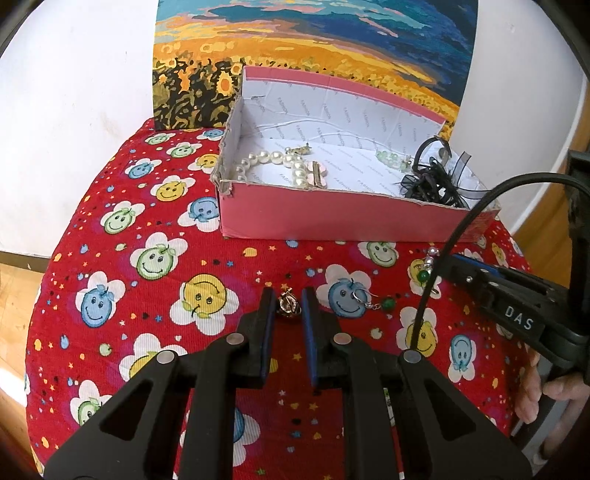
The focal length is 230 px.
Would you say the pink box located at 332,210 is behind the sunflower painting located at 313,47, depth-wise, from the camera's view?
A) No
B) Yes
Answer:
A)
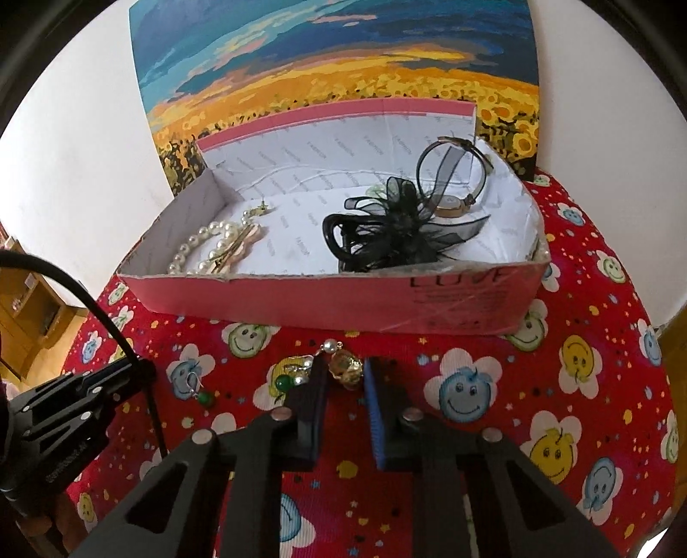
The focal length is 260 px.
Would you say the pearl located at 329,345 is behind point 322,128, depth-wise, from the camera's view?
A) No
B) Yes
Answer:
A)
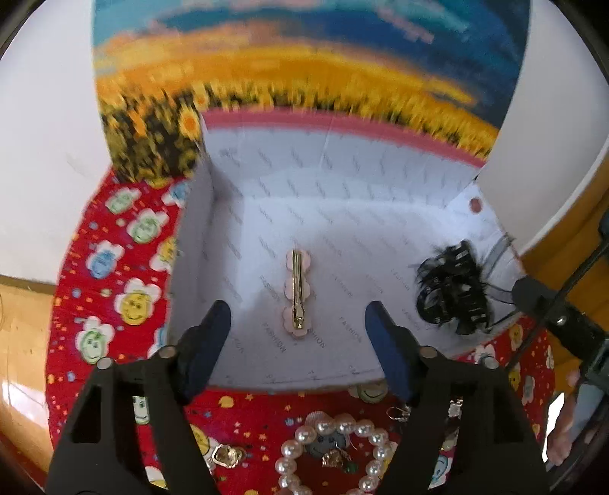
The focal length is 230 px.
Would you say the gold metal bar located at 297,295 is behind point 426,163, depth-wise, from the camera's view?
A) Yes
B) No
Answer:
B)
